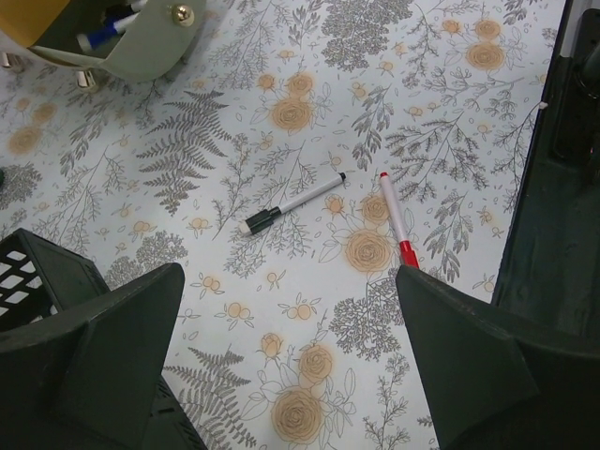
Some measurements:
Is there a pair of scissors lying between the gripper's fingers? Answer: No, there is no pair of scissors there.
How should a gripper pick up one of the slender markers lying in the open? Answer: Grasp gently across its barrel.
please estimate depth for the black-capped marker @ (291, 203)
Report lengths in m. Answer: 0.346 meters.
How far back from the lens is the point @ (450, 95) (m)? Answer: 0.381 meters.
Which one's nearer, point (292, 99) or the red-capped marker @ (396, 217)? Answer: The red-capped marker @ (396, 217).
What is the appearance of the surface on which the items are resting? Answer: The surface is white with a printed pattern of flowers, ferns and leaves.
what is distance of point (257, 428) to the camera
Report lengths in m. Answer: 0.284 meters.
